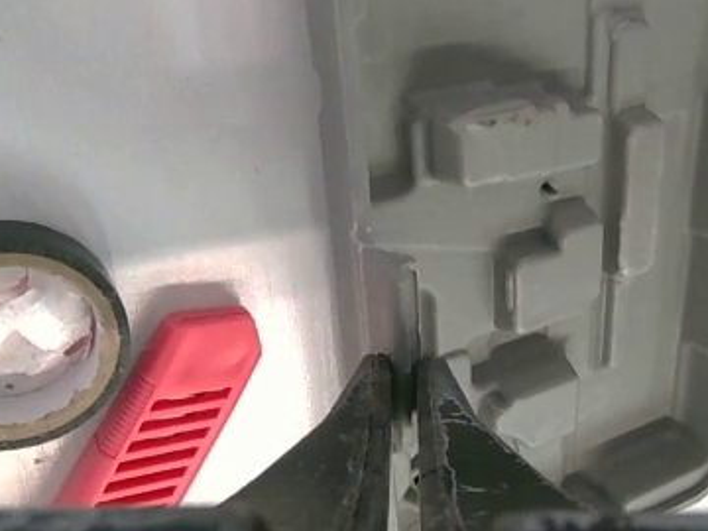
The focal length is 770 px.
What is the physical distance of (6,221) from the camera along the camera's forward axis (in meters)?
0.145

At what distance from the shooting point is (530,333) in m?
0.201

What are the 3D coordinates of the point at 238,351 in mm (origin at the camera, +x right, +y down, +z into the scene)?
(-24, 18, 166)

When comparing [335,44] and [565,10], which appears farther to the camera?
[565,10]

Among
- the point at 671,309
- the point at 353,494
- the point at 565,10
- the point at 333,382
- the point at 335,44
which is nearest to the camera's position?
the point at 353,494

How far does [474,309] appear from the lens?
0.609ft

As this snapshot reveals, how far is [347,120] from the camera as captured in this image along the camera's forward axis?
0.153m

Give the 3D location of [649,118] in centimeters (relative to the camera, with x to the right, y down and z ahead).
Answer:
(7.3, -3.6, 18.4)

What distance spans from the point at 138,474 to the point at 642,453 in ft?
0.514

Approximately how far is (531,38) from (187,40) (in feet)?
0.245

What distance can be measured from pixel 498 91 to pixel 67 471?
0.409 ft

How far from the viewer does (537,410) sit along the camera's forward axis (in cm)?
20.1

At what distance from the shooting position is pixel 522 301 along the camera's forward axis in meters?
0.184

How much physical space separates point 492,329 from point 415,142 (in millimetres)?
54

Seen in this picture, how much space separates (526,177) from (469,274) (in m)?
0.027

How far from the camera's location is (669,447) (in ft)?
0.782

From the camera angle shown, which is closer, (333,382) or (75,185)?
(75,185)

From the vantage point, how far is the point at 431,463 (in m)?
0.093

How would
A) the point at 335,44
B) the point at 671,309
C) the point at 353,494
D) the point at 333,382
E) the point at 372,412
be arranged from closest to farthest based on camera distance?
the point at 353,494 → the point at 372,412 → the point at 335,44 → the point at 333,382 → the point at 671,309

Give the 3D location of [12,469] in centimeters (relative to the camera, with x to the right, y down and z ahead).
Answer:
(-7.1, 4.3, 16.4)

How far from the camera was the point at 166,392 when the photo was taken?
16.0 cm

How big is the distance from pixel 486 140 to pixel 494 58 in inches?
0.82
